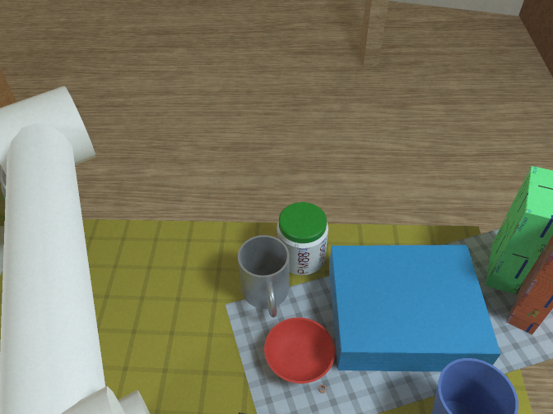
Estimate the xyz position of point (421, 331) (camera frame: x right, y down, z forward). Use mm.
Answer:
(189, 163, 677)

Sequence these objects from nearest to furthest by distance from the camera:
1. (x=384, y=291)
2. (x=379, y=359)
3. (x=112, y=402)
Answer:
(x=112, y=402) → (x=379, y=359) → (x=384, y=291)

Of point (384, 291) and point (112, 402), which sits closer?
point (112, 402)

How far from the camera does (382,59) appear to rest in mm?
2446

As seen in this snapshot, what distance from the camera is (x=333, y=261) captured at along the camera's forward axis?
75.1 cm

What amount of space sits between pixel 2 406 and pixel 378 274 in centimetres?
54.2

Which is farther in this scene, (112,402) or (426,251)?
(426,251)

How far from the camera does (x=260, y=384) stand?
27.17 inches

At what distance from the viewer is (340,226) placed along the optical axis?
2.858 ft

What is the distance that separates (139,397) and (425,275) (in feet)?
1.38

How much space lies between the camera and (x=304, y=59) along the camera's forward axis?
2.47 m

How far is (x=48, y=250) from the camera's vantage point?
1.212 feet

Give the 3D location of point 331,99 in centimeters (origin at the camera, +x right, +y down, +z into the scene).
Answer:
(24.0, -47.3, 225.4)

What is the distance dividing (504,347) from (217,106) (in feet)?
5.73

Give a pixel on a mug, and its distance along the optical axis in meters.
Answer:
[264,262], 0.797 meters

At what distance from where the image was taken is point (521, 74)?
7.674 feet

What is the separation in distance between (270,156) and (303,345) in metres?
1.36

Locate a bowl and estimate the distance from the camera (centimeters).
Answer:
[299, 350], 71.8 centimeters

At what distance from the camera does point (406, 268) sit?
0.74 metres
